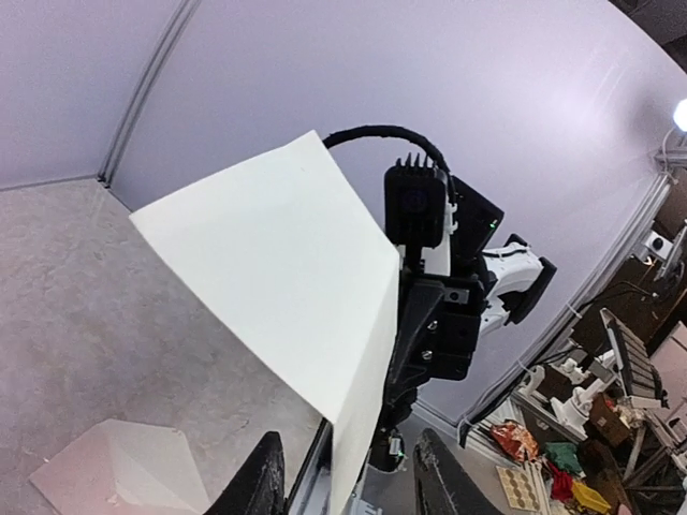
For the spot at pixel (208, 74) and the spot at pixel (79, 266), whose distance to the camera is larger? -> The spot at pixel (208, 74) is further.
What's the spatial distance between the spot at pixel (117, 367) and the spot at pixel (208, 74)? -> It comes to 60.1 centimeters.
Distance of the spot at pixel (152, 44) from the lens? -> About 67.0 centimeters.
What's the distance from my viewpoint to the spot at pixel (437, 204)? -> Around 20.7 centimeters.
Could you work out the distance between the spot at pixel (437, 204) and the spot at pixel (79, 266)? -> About 56.5 centimeters, straight-line.
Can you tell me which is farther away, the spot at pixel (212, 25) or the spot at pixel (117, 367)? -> The farther one is the spot at pixel (212, 25).
